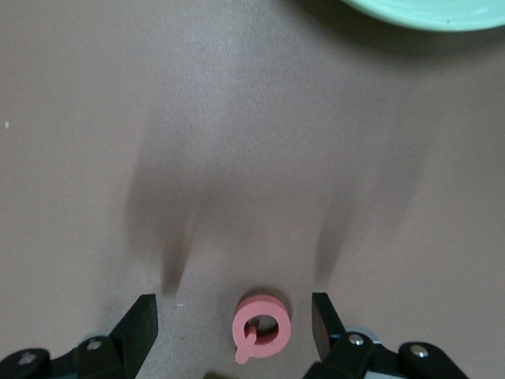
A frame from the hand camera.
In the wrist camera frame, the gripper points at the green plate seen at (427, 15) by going up.
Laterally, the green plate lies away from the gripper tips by 3.6 inches right.
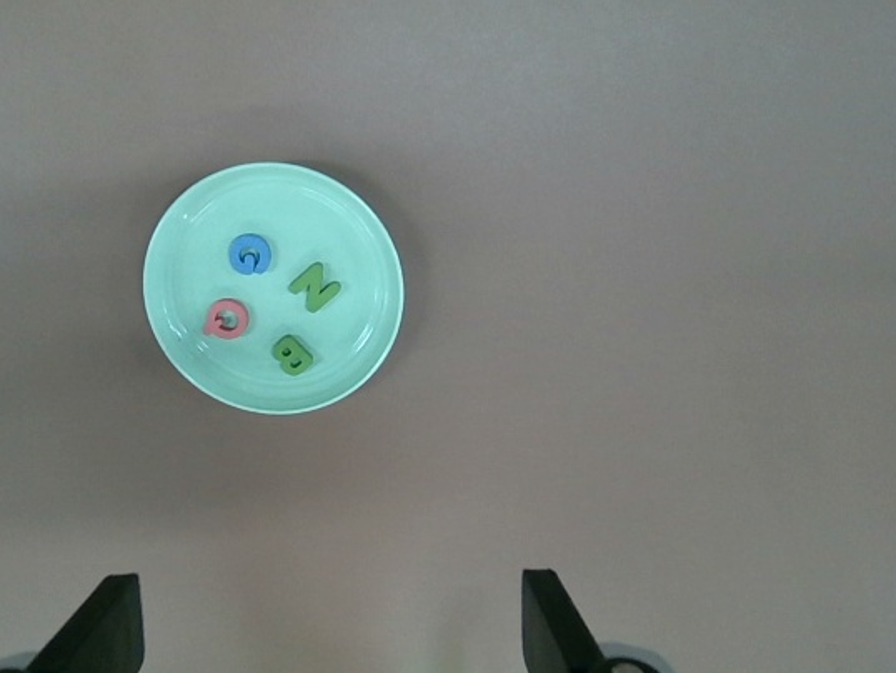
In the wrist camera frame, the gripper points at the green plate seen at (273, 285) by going up.
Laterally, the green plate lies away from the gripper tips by 2.6 inches left.
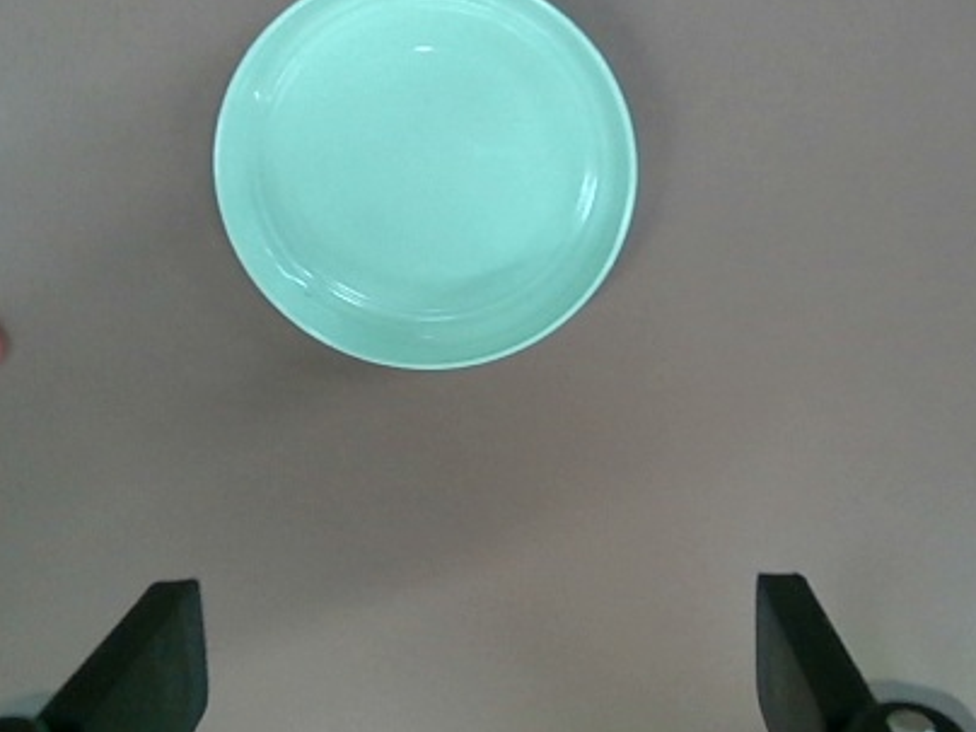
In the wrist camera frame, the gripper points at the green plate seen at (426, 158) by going up.
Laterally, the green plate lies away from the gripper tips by 1.7 inches left.
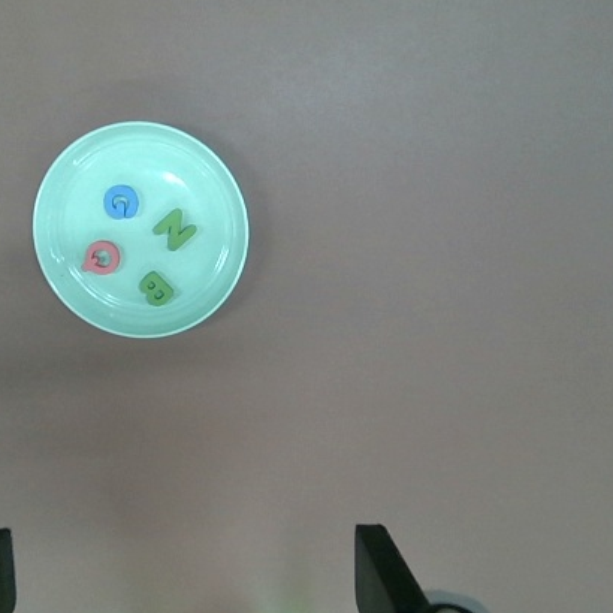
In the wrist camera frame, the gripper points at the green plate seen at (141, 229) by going up.
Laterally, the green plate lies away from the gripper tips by 2.5 inches left.
